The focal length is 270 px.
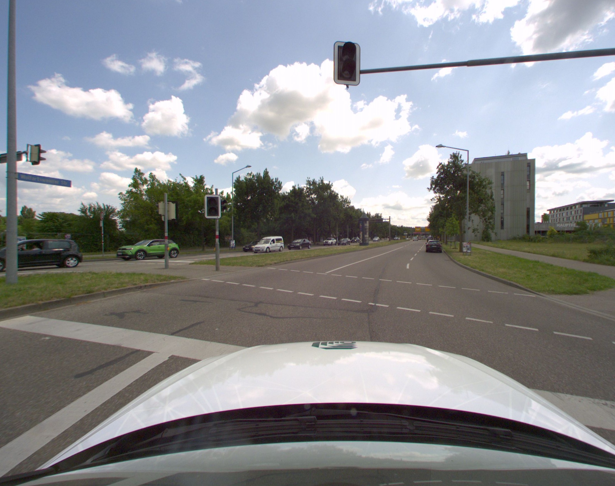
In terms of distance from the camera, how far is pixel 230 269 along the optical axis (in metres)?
12.2

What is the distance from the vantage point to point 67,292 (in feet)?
21.4

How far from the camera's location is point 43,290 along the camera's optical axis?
644 centimetres

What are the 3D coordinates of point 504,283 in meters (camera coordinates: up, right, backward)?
(-1.48, 7.33, -9.42)

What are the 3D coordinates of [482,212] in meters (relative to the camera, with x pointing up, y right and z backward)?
(3.12, 18.47, -26.84)

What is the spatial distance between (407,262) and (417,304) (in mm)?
11670

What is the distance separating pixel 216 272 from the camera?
1114 centimetres

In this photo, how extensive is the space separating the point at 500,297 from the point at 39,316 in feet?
33.7

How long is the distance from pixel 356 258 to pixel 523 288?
1138cm

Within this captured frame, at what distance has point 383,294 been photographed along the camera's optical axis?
7255 millimetres

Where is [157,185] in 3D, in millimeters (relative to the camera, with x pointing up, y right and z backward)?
(5809, -15100, -28728)

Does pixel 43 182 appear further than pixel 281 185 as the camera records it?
No

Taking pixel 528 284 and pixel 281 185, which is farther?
pixel 281 185

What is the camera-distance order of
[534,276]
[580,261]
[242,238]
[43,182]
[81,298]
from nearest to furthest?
[81,298] < [43,182] < [534,276] < [580,261] < [242,238]

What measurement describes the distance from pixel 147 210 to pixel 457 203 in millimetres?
34203

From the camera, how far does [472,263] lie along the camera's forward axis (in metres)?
15.1

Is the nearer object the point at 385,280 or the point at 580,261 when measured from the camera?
the point at 385,280

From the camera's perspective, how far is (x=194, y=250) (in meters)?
28.6

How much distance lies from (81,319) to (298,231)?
59426 millimetres

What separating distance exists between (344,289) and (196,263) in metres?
10.2

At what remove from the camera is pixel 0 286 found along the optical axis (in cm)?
662

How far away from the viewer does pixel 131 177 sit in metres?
28.2

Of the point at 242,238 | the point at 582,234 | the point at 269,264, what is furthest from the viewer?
the point at 582,234
